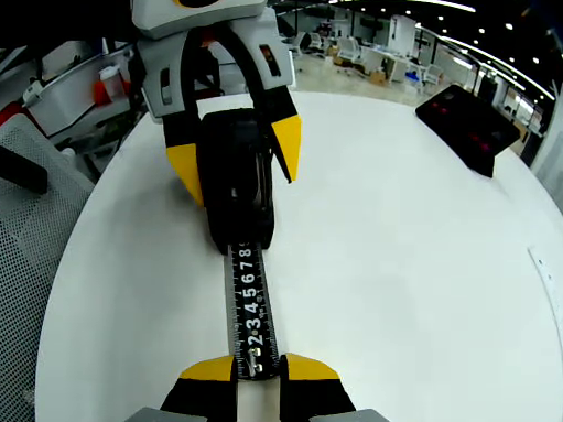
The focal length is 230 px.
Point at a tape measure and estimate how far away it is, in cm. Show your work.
Pixel: (248, 293)
Opposite edges: (230, 315), (269, 308)
Apparent span = √((269 - 230)² + (315 - 308)²) = 40 px
Actual span ≈ 2.3 cm
Depth = focal length × actual span / apparent span = 230 × 2.3 / 40 = 13.2 cm
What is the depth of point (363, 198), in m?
0.20
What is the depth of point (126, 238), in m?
0.19
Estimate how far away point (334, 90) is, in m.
2.40
